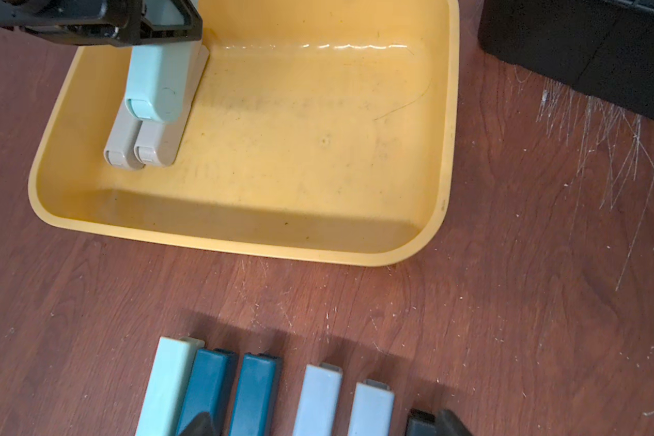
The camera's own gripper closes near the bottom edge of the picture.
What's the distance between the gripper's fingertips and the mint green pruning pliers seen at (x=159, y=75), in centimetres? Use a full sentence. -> Right now, the mint green pruning pliers seen at (x=159, y=75) is 24.9 centimetres from the gripper tips.
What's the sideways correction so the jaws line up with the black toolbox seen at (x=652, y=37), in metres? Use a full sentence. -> Taken left-right from the claw, the black toolbox seen at (x=652, y=37) is located 0.218 metres right.
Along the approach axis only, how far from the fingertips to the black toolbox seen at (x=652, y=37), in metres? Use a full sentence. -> The axial distance from the jaws to the black toolbox seen at (x=652, y=37) is 0.207 metres.
